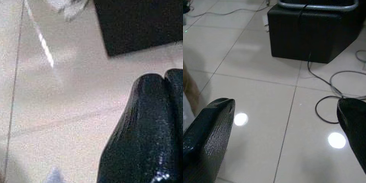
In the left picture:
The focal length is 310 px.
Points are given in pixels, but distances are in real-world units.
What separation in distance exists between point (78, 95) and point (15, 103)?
0.672 ft

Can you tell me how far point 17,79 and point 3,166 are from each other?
33.1cm

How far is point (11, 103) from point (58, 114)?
6.96 inches

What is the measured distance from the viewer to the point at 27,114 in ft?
3.381

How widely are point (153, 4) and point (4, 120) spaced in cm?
58.9

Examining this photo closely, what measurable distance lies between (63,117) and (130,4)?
40.2cm

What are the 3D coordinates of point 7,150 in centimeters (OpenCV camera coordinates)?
(-23.6, 16.5, 96.3)

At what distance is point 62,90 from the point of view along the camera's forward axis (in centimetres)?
106.5

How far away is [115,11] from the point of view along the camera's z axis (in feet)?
3.176

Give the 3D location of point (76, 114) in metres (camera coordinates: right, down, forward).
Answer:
(-0.044, 0.069, 0.987)

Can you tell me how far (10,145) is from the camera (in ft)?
3.190

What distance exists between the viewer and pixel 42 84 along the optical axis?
1.100 meters

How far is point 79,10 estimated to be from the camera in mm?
1340

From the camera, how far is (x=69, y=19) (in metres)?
1.322

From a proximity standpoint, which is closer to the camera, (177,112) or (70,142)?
(177,112)

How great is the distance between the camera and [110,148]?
0.071m

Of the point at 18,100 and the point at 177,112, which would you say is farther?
the point at 18,100

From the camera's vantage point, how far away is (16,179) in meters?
0.896

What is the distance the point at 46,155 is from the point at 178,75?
86.8 cm

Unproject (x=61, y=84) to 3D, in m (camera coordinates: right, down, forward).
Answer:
(-0.099, -0.023, 1.081)
